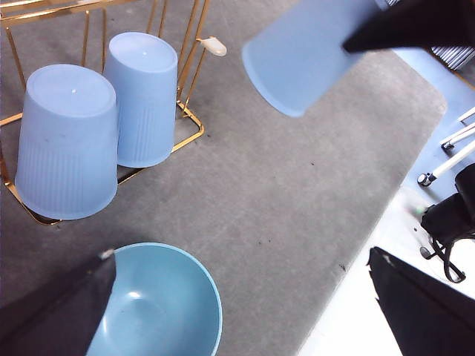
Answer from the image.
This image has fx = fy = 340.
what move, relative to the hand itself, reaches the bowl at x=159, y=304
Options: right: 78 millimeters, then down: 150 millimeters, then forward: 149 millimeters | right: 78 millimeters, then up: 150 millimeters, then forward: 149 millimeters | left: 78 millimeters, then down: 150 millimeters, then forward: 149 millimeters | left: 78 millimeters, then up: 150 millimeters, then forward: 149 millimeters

left: 78 millimeters, then down: 150 millimeters, then forward: 149 millimeters

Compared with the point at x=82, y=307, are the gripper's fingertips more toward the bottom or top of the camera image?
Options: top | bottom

top

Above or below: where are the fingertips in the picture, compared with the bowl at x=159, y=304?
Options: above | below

above

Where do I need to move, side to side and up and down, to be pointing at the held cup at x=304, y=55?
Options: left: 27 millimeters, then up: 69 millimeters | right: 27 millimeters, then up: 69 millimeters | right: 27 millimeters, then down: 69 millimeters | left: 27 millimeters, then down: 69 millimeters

right: 27 millimeters, then up: 69 millimeters

